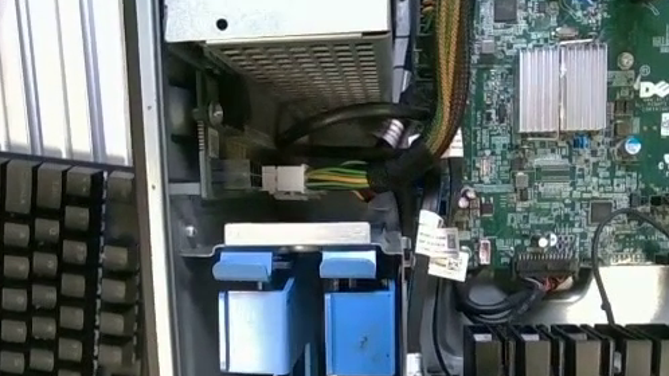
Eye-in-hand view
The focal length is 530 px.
**Question:** With the gripper opened to 7 centimetres, will the finned silver heatsink located at (562, 78) fit between the fingers?
**Answer:** yes

**Question:** Estimate the camera's range to the keyboard. (Unit: cm) Roughly is fine. Answer in a sentence.
**Answer:** I'd estimate 31 centimetres.

**Question:** Checking: how far is the motherboard from my camera right now in cm? Roughly is fine. Answer in a sentence.
**Answer:** It's 27 centimetres away.

